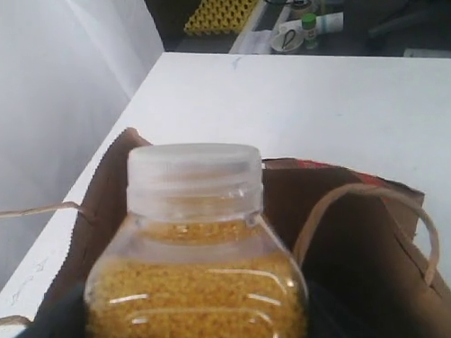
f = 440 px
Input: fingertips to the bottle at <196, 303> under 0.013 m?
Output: No
